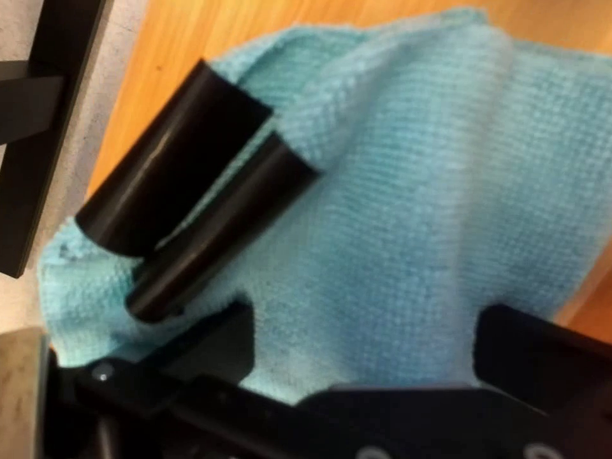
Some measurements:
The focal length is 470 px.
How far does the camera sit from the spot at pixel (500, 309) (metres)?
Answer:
0.129 metres.
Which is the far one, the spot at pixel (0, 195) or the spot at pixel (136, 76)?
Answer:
The spot at pixel (0, 195).
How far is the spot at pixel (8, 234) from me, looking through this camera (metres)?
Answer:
0.718 metres.
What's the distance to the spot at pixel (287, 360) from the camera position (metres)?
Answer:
0.135 metres.
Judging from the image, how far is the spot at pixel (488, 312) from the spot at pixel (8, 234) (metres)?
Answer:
0.792 metres.
